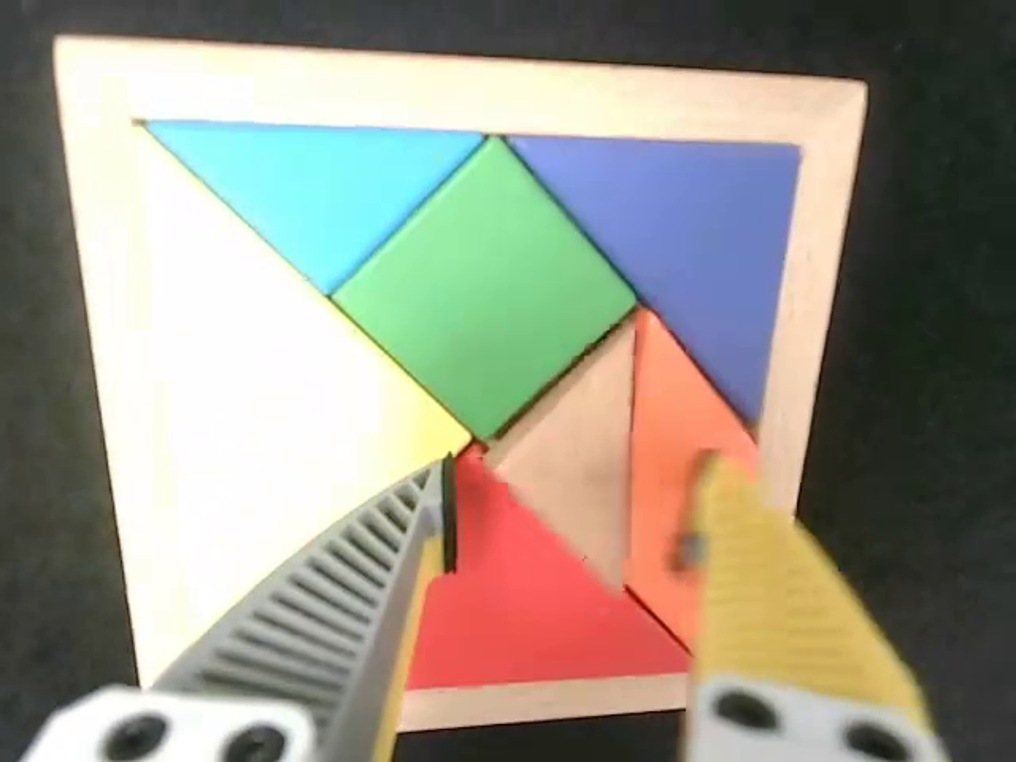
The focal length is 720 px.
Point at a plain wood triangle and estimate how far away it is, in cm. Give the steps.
Location: (562, 459)
Endpoints: (491, 449), (628, 454)
Size in pixels = sqrt((628 - 491)**2 + (454 - 449)**2) = 137 px
Real size ~ 2.4 cm
Distance = focal length * real size / size in pixels = 720 * 2.4 / 137 = 12.6 cm
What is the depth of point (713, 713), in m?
0.073
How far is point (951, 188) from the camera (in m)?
0.130
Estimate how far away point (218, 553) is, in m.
0.129
